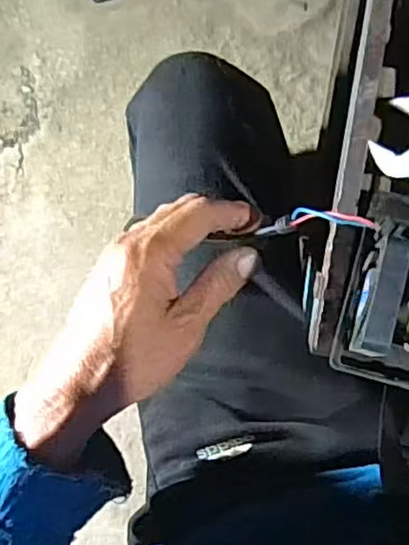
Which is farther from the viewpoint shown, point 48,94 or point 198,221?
point 48,94

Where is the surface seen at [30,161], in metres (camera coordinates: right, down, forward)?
(-0.297, -0.189, 1.112)

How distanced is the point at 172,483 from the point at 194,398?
0.07 meters

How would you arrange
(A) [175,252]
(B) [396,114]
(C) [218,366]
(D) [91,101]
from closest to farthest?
(B) [396,114], (A) [175,252], (C) [218,366], (D) [91,101]

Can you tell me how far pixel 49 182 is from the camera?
110.4 centimetres

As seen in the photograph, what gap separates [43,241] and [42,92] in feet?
0.82

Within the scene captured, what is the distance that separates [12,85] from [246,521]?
0.89 metres

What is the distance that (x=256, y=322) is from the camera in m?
0.49

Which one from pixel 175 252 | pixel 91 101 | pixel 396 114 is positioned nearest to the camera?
pixel 396 114

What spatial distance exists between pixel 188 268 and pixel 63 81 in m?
0.83

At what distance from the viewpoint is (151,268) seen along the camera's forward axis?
0.34m

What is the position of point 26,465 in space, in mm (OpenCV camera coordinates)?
(-92, 100, 331)

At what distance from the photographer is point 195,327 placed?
35.6 centimetres

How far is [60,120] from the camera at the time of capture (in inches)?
43.23

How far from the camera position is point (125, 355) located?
13.36 inches

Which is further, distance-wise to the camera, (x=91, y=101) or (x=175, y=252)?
(x=91, y=101)

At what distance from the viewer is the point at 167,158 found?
51.7cm

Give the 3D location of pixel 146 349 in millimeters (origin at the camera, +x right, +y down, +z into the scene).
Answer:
(-31, 41, 343)

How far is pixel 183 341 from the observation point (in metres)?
0.35

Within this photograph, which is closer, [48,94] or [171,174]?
[171,174]

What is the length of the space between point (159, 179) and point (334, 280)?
0.24 metres

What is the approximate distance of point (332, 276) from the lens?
1.032 ft

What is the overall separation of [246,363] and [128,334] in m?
0.17
